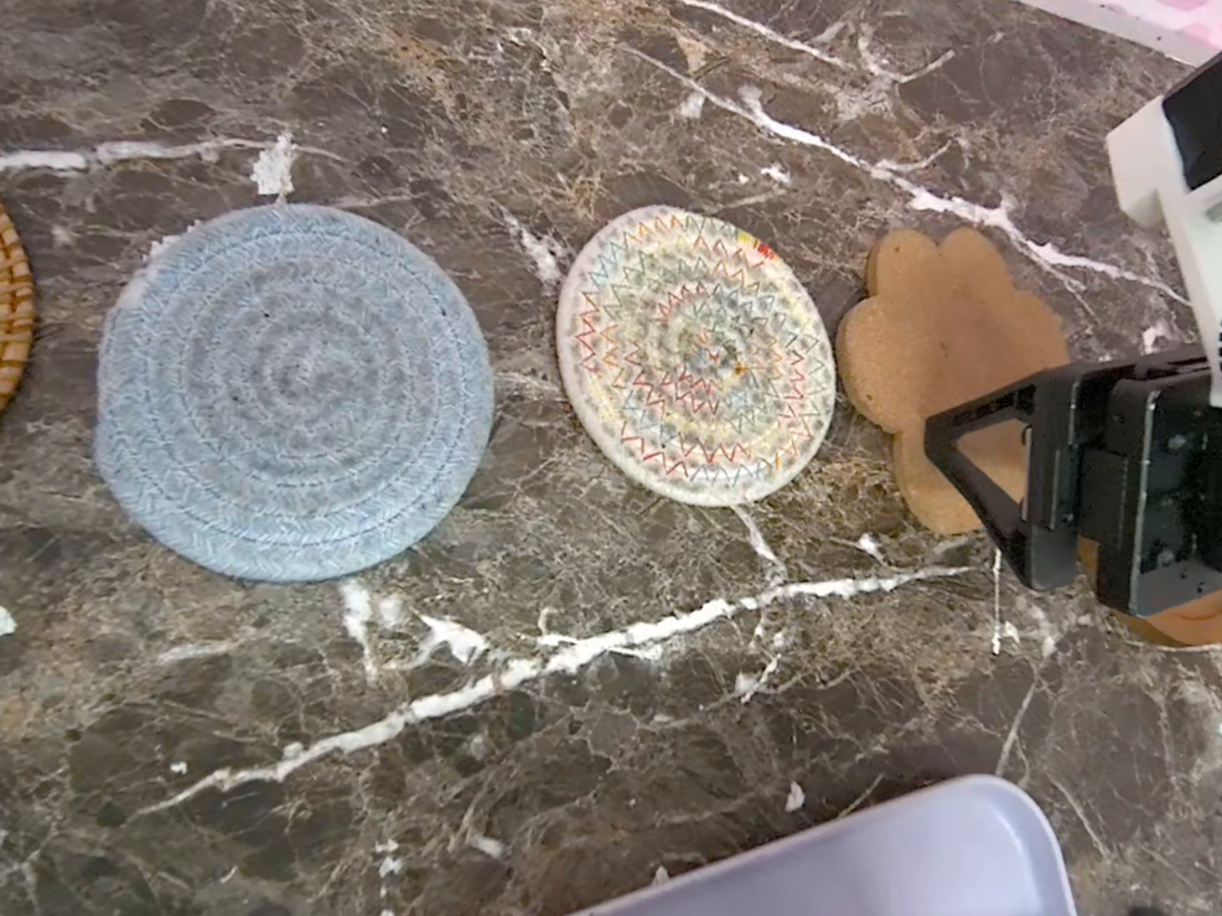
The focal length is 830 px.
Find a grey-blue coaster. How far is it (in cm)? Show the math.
Pixel: (296, 360)
Endpoints: (288, 580), (302, 206)
Apparent size = sqrt((302 - 288)^2 + (580 - 206)^2) = 374 px
Physical size ≈ 10.6 cm
Depth = focal length * physical size / apparent size = 830 * 10.6 / 374 = 23.5 cm
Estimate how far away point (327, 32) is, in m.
0.277
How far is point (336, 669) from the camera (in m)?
0.235
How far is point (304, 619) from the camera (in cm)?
23.5
